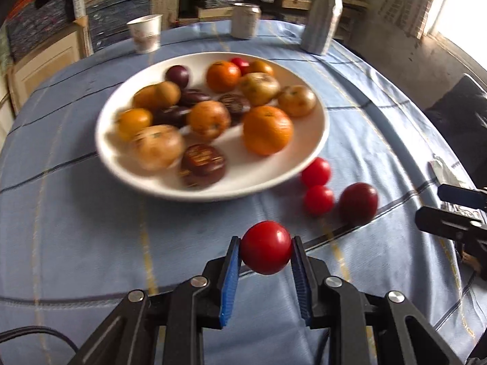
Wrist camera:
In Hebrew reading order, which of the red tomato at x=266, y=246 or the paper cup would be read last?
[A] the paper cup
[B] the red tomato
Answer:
A
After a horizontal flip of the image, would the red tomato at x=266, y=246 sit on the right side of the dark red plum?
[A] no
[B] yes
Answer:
B
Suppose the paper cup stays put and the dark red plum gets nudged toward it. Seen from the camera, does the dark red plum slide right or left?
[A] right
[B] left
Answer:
B
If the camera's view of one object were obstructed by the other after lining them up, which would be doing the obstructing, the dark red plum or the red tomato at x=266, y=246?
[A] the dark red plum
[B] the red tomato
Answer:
B
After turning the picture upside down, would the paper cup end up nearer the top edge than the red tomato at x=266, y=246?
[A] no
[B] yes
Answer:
A
